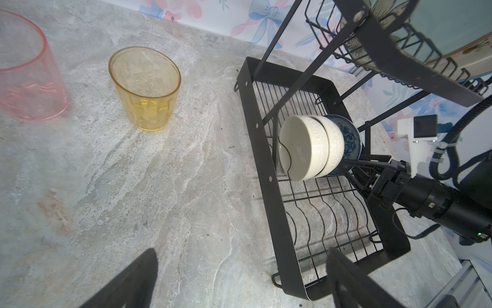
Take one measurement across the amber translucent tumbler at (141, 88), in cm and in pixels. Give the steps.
Real size ≈ 8.3 cm
Opposite edges: (120, 99), (179, 70)
Apparent size = √((179 - 120)² + (99 - 70)²) = 66 px
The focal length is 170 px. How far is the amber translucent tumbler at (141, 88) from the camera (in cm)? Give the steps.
Distance from the camera = focal length · real size / apparent size = 170 · 8.3 / 66 = 21.4 cm
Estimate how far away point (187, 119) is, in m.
0.326
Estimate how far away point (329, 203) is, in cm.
38.8
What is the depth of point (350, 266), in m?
0.077
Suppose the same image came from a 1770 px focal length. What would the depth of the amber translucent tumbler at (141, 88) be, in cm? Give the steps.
Distance from the camera = focal length · real size / apparent size = 1770 · 8.3 / 66 = 222.6 cm
